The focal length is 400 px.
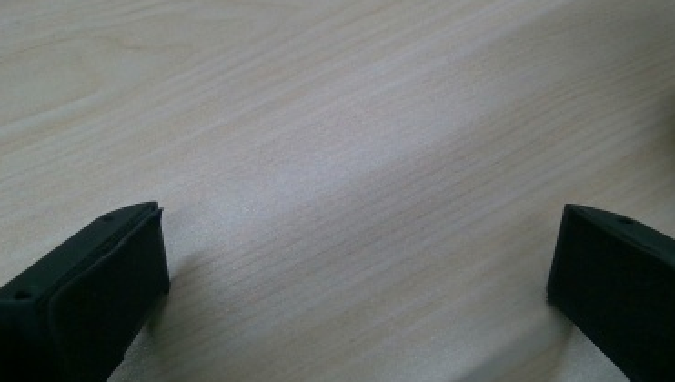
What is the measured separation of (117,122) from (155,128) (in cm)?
1.3

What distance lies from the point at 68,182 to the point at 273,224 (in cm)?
6.2

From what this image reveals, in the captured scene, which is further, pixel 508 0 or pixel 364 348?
pixel 508 0

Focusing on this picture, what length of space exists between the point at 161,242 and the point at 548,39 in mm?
140

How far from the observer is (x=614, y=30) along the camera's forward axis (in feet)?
0.466

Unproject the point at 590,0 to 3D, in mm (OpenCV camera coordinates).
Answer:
(93, -70, 149)

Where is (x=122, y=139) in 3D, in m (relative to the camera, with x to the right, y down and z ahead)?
(-0.065, -0.016, 0.117)

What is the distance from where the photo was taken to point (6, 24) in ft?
0.449

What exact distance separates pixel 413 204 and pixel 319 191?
0.087 feet

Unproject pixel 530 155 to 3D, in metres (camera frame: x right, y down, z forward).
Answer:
(0.057, -0.010, 0.119)

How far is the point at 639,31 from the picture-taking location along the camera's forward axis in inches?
5.60

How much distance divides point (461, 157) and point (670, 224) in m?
0.058

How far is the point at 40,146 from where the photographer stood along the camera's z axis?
11.5 cm

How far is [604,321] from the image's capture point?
2.95 inches

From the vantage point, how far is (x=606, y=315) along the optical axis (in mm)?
75

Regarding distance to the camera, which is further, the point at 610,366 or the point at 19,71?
the point at 19,71

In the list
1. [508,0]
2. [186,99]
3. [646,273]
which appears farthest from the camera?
[508,0]

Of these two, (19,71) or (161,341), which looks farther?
(19,71)

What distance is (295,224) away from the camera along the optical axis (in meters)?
0.107

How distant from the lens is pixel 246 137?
4.68 inches

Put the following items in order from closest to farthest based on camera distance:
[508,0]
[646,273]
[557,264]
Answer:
[646,273], [557,264], [508,0]

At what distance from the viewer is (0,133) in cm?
11.7

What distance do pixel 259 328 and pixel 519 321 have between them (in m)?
0.064
